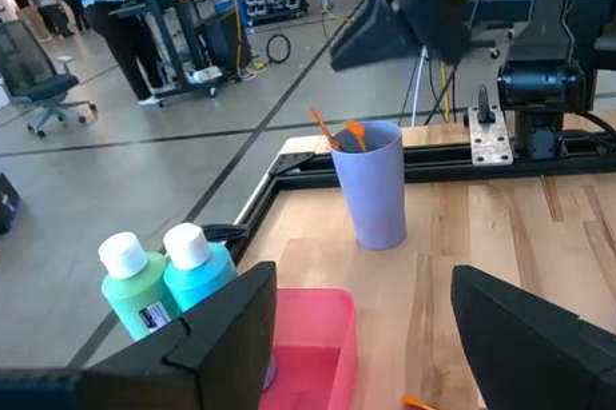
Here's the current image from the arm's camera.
Give the straight-line distance between the purple cup and the tool tip. Answer in centimetres.

33.8

